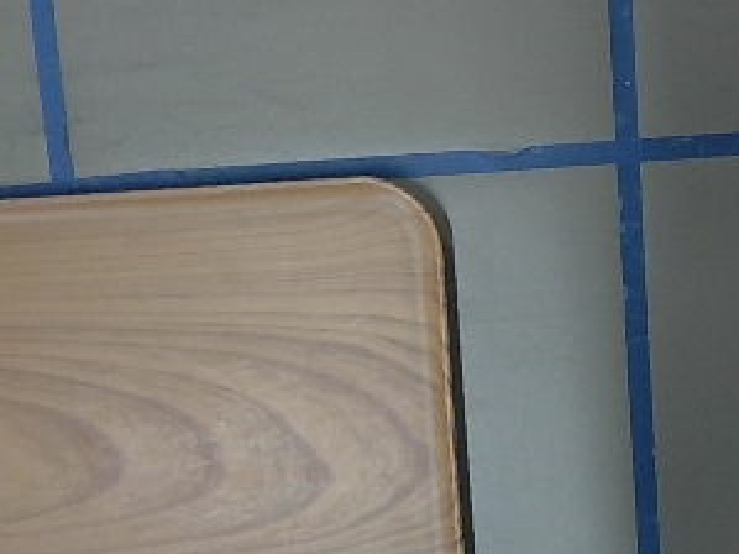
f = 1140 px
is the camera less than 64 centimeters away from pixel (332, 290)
yes
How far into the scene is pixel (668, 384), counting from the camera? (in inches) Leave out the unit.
19.2
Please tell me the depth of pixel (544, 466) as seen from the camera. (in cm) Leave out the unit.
50.0
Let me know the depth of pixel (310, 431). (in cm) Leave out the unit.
51.3
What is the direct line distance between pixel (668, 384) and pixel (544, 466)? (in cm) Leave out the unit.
6.5
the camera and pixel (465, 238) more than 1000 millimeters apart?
no
